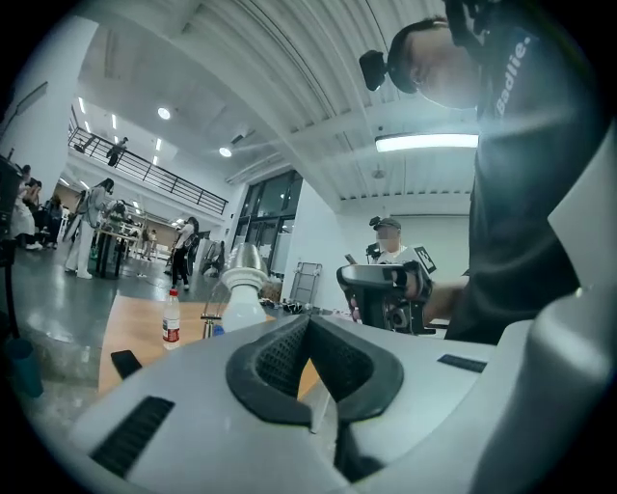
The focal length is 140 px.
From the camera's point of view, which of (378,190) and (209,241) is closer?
(378,190)

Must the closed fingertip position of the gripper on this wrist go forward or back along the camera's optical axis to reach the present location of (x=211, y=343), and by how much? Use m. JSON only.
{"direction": "back", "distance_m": 0.050}

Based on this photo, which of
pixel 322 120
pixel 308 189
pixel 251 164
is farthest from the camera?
pixel 251 164

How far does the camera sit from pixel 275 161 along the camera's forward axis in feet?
14.49

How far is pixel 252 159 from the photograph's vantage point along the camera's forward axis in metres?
4.54

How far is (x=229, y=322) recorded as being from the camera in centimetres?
13.3

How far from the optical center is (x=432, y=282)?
0.597ft

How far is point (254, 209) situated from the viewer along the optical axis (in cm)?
520.8

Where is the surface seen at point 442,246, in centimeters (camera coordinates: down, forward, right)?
(2.3, 211.8, 243.2)

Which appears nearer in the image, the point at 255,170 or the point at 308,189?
the point at 308,189

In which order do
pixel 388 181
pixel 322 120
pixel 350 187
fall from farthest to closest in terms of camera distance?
pixel 350 187 > pixel 388 181 > pixel 322 120

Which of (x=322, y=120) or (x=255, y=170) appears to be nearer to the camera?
(x=322, y=120)

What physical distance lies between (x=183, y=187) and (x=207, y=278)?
135.20 inches

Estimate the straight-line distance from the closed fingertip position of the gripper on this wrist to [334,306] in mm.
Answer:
2946

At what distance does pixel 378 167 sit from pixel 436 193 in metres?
1.57

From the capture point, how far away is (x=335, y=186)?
273.0 centimetres

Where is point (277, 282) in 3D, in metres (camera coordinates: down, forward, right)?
(0.920, 3.516, -0.787)

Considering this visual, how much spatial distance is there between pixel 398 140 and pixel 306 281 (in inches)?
113.95

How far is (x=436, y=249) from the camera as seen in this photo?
216.3cm

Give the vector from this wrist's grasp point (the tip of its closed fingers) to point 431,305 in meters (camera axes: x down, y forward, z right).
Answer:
(0.041, 0.069, 0.184)

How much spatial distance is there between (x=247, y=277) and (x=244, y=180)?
256.65 inches

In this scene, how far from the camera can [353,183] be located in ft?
8.35

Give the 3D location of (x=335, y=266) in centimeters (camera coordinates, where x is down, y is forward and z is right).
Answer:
(44.5, 295.7, 56.0)

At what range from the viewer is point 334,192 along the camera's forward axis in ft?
9.39

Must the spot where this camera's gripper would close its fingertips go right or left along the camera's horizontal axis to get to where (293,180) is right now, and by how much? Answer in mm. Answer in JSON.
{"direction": "left", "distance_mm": 517}

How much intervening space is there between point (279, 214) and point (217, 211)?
2939mm

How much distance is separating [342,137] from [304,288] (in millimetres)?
2832
